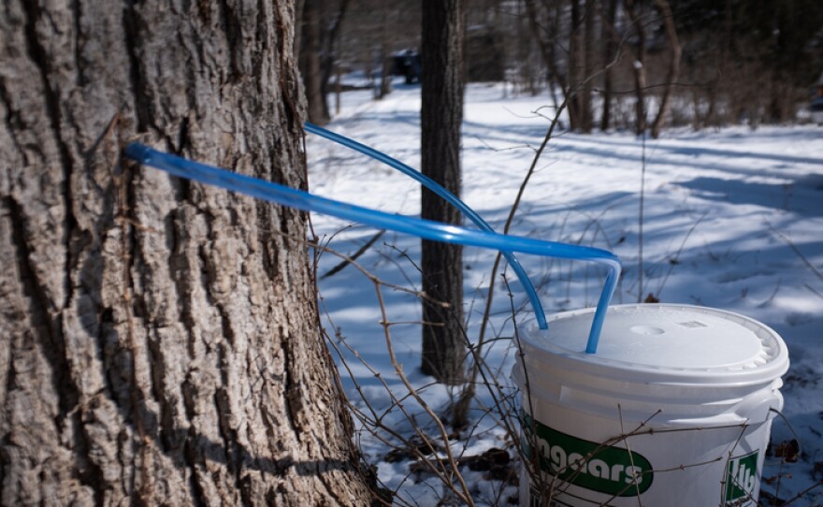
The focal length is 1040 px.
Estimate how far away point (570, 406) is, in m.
1.174
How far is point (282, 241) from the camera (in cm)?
111.7
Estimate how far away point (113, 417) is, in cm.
102.5
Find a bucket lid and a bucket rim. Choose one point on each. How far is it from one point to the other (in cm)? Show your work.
Bucket lid: at (664, 345), depth ≈ 119.3 cm
Bucket rim: at (654, 372), depth ≈ 111.7 cm
Offset across the image ≈ 3.7 cm
Depth offset = 119.3 - 111.7 = 7.6 cm
Straight-line distance = √(offset across the image² + depth offset²) = √(3.7² + 7.6²) = 8.5 cm
